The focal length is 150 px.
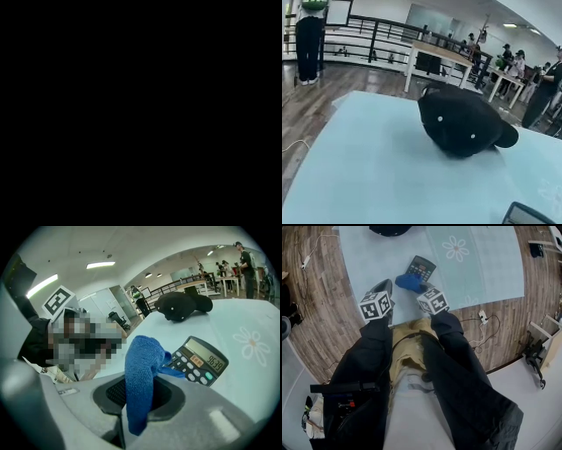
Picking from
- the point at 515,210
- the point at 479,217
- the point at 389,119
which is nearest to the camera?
the point at 515,210

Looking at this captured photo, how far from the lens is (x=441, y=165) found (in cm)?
31.6

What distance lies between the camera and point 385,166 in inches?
11.56

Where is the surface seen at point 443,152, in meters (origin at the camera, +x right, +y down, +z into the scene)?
(0.047, 0.094, 0.358)

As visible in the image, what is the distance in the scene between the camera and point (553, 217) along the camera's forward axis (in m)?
0.20

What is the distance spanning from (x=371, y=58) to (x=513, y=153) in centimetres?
363.0

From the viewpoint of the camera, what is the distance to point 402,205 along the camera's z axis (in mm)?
222

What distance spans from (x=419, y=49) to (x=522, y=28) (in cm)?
514.5

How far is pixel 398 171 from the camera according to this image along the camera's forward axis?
0.937 feet

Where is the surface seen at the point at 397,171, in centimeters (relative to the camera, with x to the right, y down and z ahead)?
(-5.0, 10.7, 28.5)

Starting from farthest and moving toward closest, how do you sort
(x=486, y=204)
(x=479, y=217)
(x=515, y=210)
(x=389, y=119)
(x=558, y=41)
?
(x=558, y=41) > (x=389, y=119) > (x=486, y=204) > (x=479, y=217) > (x=515, y=210)

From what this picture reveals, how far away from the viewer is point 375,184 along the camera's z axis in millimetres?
252

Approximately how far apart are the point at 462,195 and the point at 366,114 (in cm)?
33.5

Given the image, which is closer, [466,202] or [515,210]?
[515,210]

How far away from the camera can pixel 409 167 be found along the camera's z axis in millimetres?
298

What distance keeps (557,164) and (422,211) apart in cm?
57.6

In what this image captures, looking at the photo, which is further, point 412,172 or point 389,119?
point 389,119

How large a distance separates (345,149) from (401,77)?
125.04 inches

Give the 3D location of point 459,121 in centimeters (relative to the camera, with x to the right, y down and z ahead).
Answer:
(6.6, 1.5, 27.7)

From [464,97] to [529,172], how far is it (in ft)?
1.00

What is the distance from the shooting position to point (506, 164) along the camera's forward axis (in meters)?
0.36

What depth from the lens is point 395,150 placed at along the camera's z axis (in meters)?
0.34
